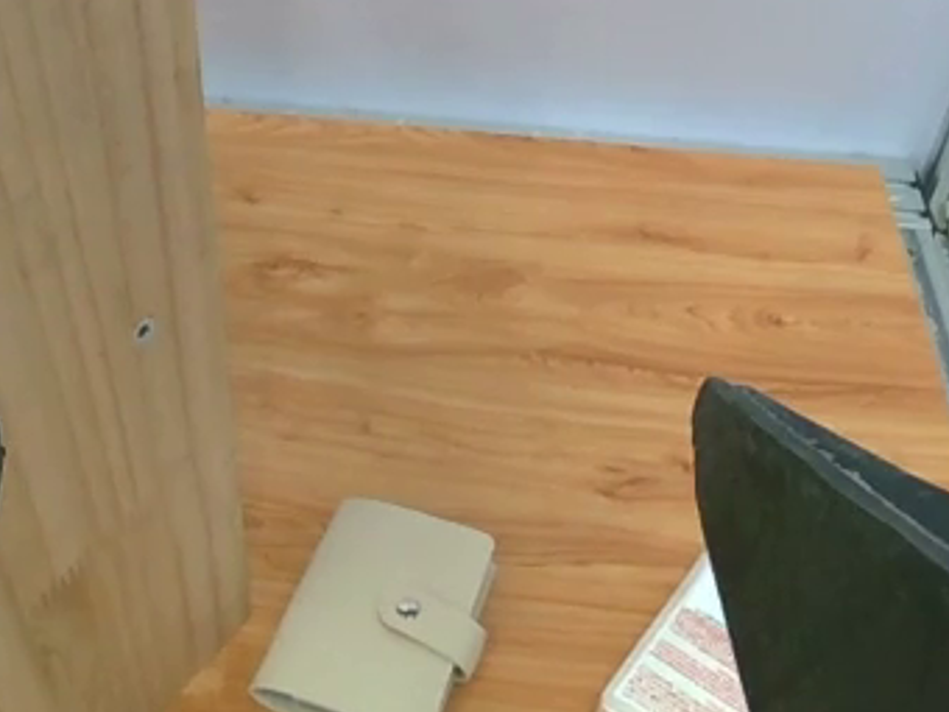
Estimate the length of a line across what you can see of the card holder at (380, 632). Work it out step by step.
Actual span ≈ 8.2 cm
Edge pixels: (300, 585), (475, 666)
Span in the image = sqrt((475 - 300)^2 + (666 - 585)^2) = 193 px
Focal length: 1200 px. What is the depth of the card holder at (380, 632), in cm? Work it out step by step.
Depth = focal length * actual span / span in the image = 1200 * 8.2 / 193 = 51.0 cm
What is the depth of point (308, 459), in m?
0.594
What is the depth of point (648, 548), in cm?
55.8
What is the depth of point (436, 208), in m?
0.739
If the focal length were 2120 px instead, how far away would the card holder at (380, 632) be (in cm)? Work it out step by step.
Depth = focal length * actual span / span in the image = 2120 * 8.2 / 193 = 90.1 cm
